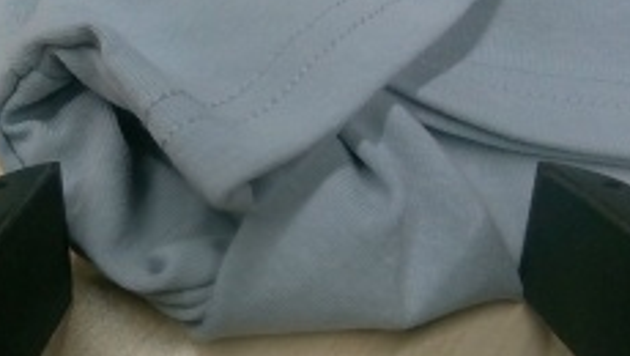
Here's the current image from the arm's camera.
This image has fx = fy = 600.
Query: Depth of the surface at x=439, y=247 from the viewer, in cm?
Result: 9.2 centimeters
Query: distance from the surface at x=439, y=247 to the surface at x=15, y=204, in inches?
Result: 2.4 inches
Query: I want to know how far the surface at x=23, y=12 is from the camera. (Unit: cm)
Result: 11.8 centimeters
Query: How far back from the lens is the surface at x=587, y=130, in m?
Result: 0.110 meters
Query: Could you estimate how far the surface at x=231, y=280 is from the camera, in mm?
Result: 83 millimeters
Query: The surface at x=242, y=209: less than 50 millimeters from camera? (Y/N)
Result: N
